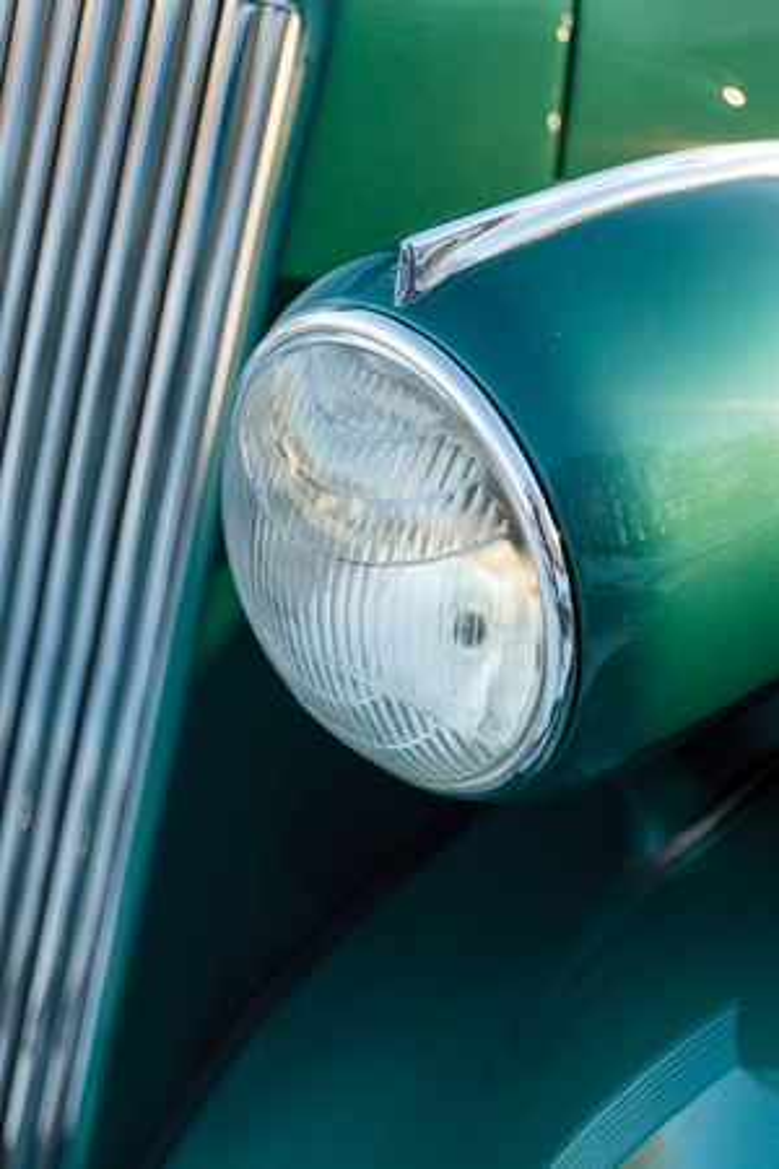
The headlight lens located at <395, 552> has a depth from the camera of 72.2cm.
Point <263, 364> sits 75.2cm from the camera.
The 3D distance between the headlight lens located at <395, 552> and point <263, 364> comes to 10.6cm.
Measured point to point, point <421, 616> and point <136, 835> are 29.0cm apart.
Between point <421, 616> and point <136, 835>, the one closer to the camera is point <421, 616>.
